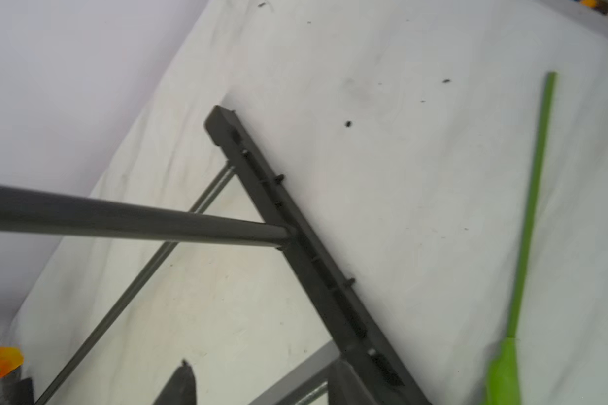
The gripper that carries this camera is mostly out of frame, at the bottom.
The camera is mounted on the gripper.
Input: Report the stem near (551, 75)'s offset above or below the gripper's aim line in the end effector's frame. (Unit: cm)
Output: Up: 5.8 cm
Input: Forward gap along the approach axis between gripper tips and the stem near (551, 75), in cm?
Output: About 14.1 cm
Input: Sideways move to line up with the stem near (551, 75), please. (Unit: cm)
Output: Right: 17.0 cm
